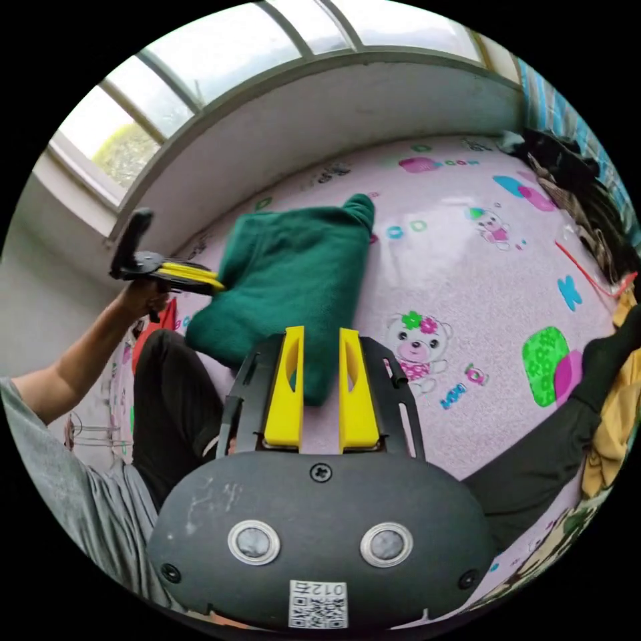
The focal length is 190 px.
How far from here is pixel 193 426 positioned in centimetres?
26.8

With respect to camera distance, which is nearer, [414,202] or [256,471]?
[256,471]

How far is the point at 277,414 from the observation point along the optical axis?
0.215 ft

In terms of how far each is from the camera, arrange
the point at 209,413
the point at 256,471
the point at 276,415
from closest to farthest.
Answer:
the point at 256,471
the point at 276,415
the point at 209,413

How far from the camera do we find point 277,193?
63.8 cm

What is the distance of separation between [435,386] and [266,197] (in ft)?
2.834

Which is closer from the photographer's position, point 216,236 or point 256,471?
point 256,471

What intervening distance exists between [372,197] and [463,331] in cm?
42.0

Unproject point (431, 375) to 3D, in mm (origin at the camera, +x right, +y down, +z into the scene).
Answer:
(168, 73, 247)

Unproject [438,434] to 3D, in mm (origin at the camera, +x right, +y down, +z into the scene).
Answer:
(172, 156, 212)

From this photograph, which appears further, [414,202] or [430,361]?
[414,202]

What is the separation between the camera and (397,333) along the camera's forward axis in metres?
0.291

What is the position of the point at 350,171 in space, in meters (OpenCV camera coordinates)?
(0.108, -0.558, 0.525)

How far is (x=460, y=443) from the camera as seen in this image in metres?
0.193

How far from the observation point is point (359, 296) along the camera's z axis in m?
0.343

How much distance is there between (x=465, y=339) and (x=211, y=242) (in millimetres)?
951

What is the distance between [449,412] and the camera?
0.713ft

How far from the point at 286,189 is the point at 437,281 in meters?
0.669

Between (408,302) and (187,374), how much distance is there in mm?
449

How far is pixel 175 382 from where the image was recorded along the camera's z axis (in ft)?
0.964

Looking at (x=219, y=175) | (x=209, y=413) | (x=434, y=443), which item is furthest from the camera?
(x=219, y=175)

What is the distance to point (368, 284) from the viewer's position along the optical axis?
345mm

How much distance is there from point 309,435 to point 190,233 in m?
1.120
